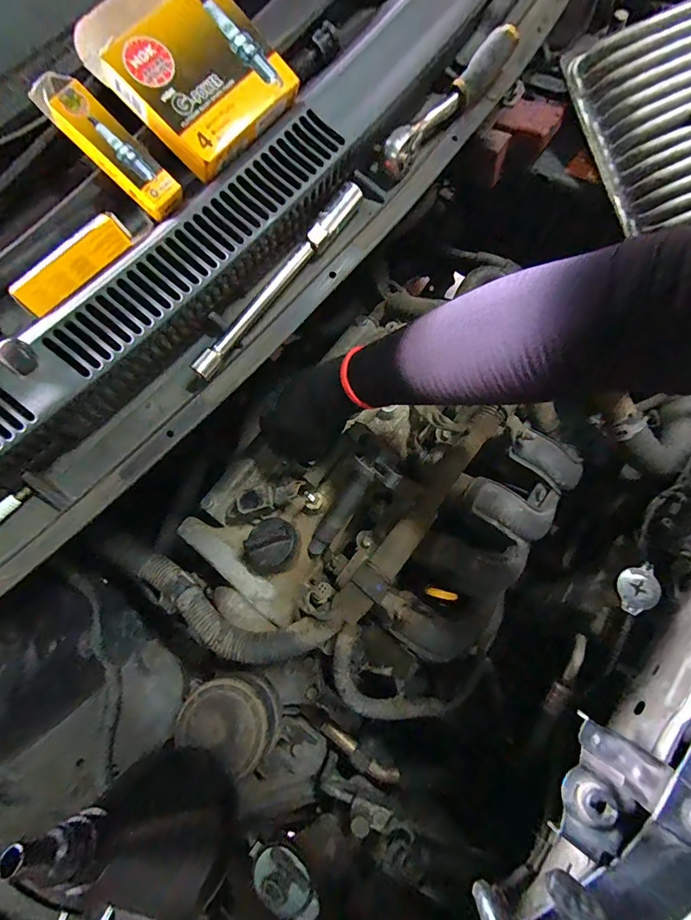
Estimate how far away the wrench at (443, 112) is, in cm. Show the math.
Edge pixels: (519, 32), (383, 170)
Physical span across the line of sight ≈ 16.9 cm
Span in the image = √((519 − 383)² + (170 − 32)²) = 194 px
Focal length ≈ 420 px
Depth = focal length × physical span ÷ span in the image = 420 × 16.9 ÷ 194 = 36.6 cm
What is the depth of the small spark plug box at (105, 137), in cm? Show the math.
Edge pixels: (40, 76), (173, 209)
Physical span across the line of sight ≈ 13.0 cm
Span in the image = √((173 − 40)² + (209 − 76)²) = 188 px
Depth = focal length × physical span ÷ span in the image = 420 × 13.0 ÷ 188 = 29.0 cm
